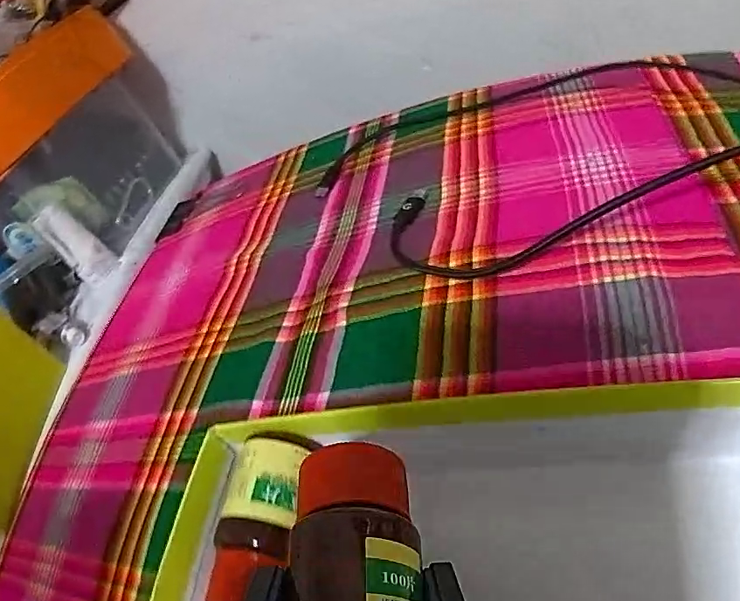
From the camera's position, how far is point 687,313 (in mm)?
162

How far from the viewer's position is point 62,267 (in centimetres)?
45.9

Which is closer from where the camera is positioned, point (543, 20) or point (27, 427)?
point (27, 427)

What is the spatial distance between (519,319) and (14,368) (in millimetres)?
338

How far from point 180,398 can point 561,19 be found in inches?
18.15

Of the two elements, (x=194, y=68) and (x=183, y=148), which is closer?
(x=194, y=68)

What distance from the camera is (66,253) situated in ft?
1.38

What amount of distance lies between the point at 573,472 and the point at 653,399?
0.115ft

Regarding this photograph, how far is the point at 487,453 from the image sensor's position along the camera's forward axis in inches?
5.83

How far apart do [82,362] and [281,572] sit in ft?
1.07

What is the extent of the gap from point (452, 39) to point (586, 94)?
0.779 ft

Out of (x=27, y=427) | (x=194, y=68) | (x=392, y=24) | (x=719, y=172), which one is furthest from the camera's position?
(x=194, y=68)

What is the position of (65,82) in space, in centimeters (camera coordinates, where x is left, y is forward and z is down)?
(25.4, 39.0, -20.7)

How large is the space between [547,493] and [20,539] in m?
0.30

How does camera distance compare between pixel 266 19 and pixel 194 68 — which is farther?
pixel 194 68

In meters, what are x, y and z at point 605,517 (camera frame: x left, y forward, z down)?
(-0.064, 0.125, 0.054)

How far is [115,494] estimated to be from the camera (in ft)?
0.76

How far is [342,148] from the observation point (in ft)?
1.23

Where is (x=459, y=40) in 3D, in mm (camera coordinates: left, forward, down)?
(-84, 479, -259)

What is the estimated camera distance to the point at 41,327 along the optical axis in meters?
0.42

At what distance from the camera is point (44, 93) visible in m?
0.37

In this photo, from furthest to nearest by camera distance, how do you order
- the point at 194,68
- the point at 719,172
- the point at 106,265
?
1. the point at 194,68
2. the point at 106,265
3. the point at 719,172

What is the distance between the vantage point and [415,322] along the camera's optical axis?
213mm
